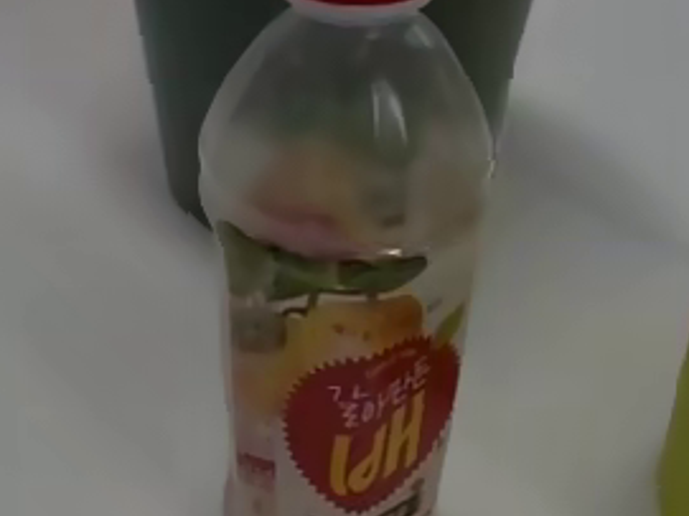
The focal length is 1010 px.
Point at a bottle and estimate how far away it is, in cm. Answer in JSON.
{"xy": [347, 181], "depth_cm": 20.6}
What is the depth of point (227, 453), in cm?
36.1
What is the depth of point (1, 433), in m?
0.362
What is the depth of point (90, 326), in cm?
40.9
